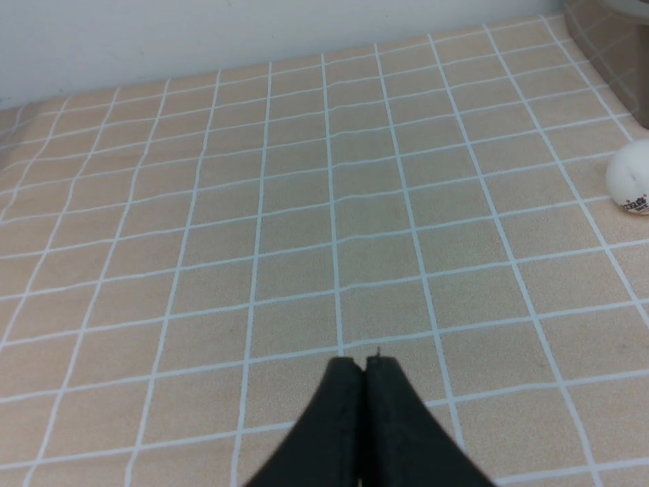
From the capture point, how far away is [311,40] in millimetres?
564

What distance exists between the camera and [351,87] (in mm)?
499

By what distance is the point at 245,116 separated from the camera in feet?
1.63

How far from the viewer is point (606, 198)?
342 millimetres

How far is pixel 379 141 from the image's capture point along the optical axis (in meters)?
0.43

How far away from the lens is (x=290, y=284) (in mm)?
342

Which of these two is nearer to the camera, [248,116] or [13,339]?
[13,339]

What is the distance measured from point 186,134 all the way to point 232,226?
13.6 cm

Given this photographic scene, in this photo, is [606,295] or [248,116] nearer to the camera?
[606,295]

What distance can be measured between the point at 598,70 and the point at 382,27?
200mm

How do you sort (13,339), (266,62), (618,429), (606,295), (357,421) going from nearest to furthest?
(357,421)
(618,429)
(606,295)
(13,339)
(266,62)

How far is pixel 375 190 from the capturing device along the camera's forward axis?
1.282 feet

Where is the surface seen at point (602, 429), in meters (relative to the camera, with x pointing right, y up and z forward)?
(0.112, -0.075, 0.242)

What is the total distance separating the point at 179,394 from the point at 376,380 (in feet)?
0.72

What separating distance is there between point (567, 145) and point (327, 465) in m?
0.36

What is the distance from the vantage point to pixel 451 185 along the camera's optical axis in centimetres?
37.9

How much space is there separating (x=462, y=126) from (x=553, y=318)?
0.18 metres

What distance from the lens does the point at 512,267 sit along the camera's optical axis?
31.7 centimetres

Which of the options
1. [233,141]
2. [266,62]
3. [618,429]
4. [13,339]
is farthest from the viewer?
[266,62]

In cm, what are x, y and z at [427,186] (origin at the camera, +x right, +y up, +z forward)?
(6.5, 3.6, 38.4)

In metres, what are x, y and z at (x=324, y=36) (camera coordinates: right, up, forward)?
(0.001, 0.189, 0.561)

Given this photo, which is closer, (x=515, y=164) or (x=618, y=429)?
(x=618, y=429)

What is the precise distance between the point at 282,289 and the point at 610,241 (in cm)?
17.8
